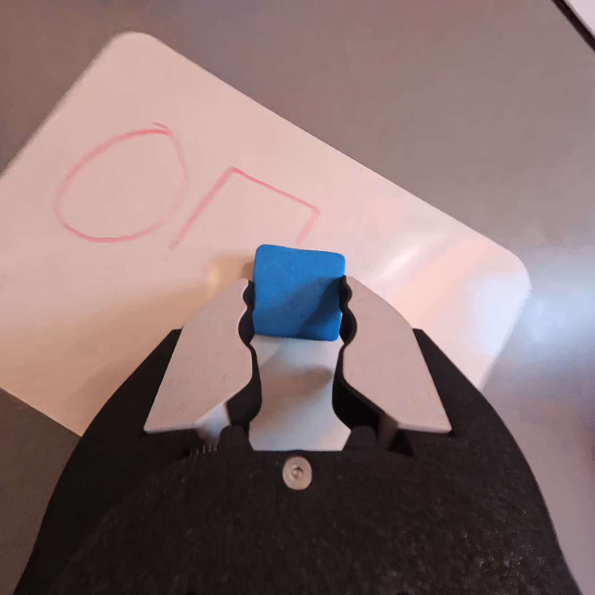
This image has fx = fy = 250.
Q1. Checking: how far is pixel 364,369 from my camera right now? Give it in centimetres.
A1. 7.6 cm

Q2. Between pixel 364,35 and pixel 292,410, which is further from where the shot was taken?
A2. pixel 364,35

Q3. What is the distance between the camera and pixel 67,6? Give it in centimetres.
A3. 16.7 cm

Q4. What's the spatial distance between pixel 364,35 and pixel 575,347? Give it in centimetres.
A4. 25.5 cm

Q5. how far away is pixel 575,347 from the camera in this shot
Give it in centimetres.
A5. 16.2 cm

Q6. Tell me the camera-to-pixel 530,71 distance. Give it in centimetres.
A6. 18.0 cm

